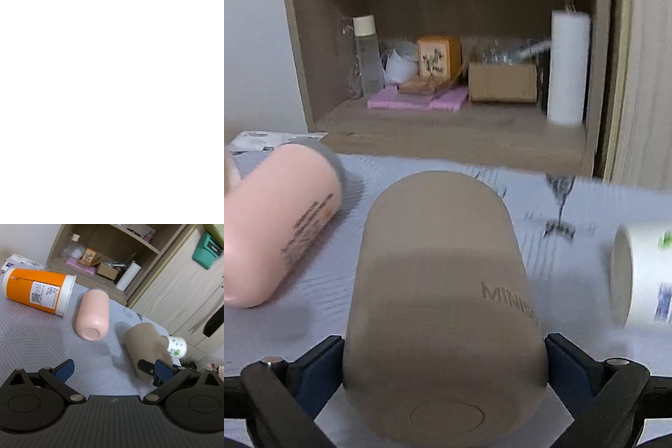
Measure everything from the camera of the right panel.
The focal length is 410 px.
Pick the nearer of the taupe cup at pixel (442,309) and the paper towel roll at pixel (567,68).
The taupe cup
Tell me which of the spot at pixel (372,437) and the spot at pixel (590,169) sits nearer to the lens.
The spot at pixel (372,437)
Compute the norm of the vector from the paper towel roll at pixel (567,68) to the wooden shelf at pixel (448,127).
21 cm
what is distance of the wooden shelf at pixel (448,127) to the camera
65 cm
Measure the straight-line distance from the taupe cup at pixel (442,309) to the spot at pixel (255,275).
14 cm
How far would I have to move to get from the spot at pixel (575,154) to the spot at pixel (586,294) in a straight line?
39 cm
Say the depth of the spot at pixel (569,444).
6 cm
